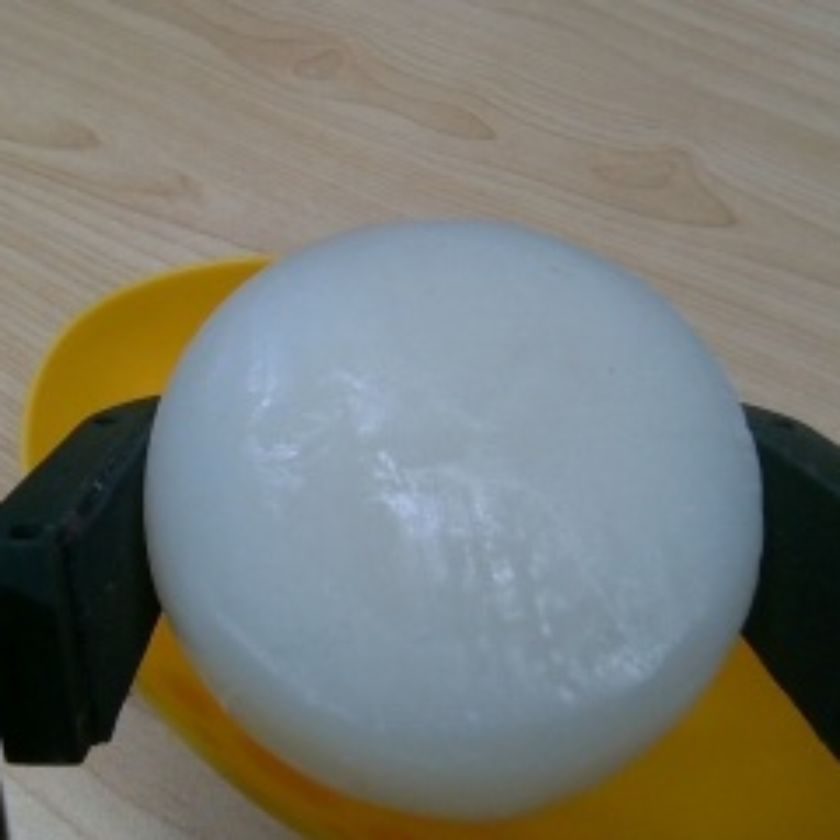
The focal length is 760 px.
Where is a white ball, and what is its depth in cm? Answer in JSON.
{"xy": [456, 491], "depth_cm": 7.1}
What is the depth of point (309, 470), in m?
0.07
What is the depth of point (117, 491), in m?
0.08
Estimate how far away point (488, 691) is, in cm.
6.5
